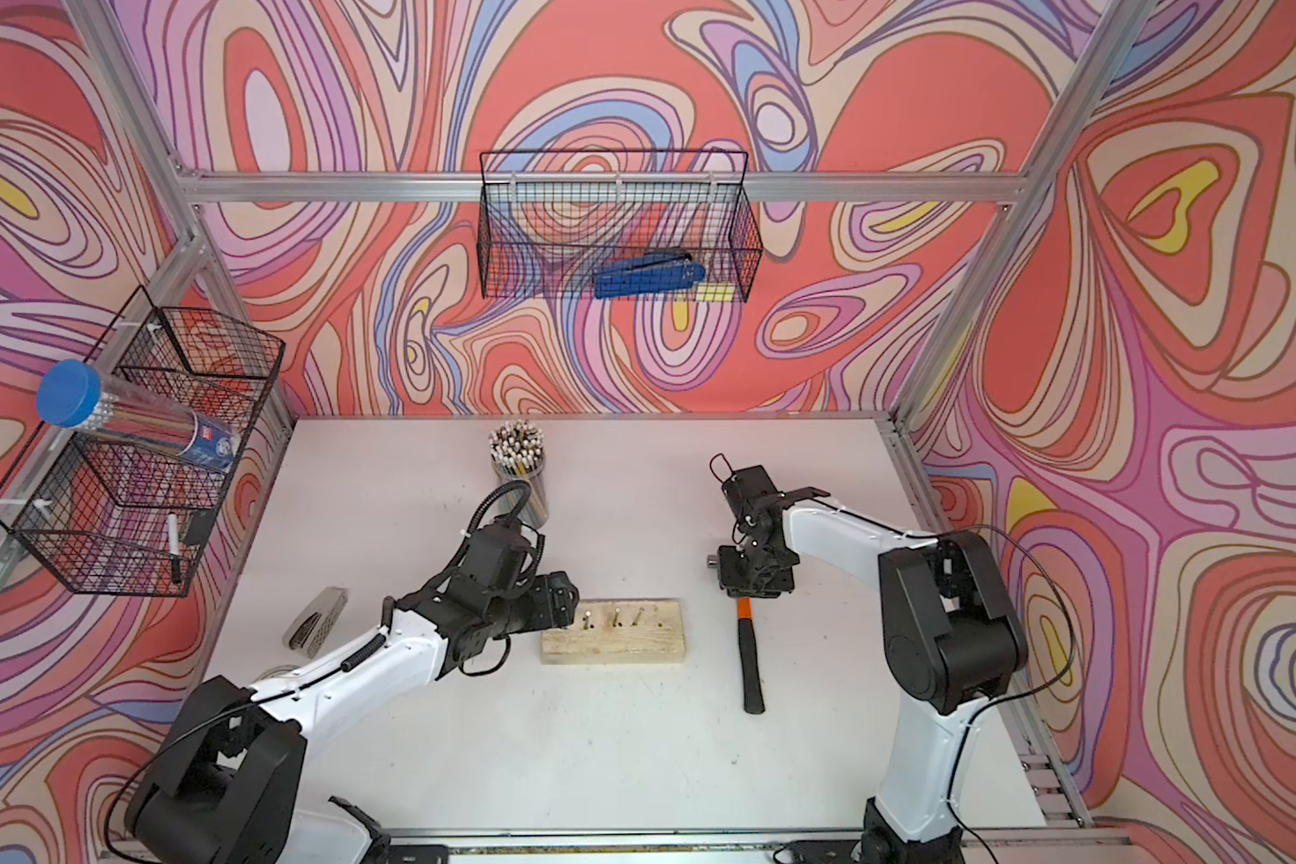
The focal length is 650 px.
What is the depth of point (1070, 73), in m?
0.817
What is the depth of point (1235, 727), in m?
0.646
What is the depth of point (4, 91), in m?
0.649
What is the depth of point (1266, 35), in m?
0.623
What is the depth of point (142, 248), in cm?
85.7
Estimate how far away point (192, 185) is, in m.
0.893
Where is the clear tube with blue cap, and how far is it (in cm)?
(77, 393), 62.6 cm
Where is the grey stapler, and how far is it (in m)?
(310, 625), 0.926 m
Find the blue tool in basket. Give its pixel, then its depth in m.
(678, 270), 0.879 m
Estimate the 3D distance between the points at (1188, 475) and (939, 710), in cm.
42.8
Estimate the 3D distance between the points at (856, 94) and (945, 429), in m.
0.587
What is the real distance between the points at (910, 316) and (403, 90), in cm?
88.3
